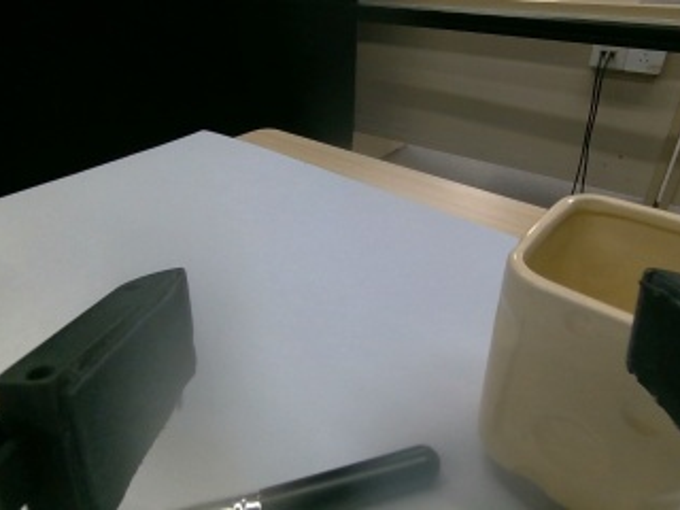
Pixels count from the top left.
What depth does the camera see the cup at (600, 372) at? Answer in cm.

Around 14.4 cm

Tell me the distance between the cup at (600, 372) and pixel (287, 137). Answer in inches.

Around 22.7 in

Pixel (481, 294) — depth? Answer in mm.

Around 312 mm

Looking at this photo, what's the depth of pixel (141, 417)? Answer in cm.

Around 7.2 cm

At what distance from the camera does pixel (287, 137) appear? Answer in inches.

Around 26.0 in

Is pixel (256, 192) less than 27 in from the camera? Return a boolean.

True

